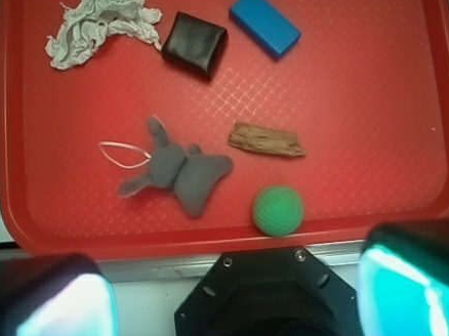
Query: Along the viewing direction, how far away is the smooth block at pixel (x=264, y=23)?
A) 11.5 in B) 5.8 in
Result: A
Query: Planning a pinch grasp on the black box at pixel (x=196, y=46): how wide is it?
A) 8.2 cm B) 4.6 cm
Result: B
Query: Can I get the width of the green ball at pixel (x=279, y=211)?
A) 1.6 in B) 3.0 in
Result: A
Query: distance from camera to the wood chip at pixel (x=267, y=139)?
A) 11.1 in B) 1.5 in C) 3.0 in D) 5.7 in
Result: A
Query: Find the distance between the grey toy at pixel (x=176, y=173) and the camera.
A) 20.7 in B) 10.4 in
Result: B
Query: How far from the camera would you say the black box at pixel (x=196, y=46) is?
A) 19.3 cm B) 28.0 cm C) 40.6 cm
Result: B
